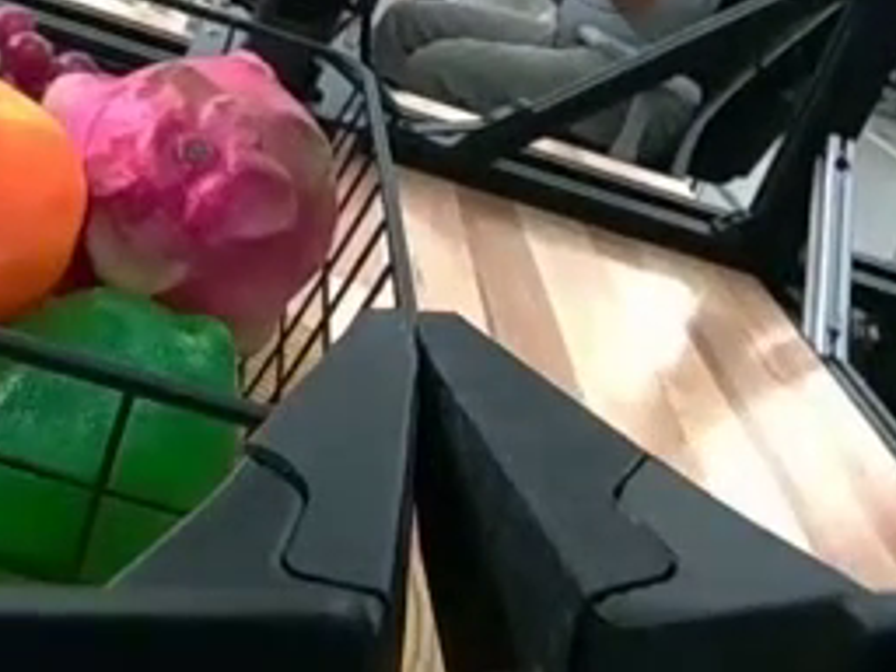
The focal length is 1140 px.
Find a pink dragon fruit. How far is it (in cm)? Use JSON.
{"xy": [197, 138], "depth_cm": 29.9}
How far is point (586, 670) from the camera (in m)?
0.06
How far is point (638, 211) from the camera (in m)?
0.77
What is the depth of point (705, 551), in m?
0.06
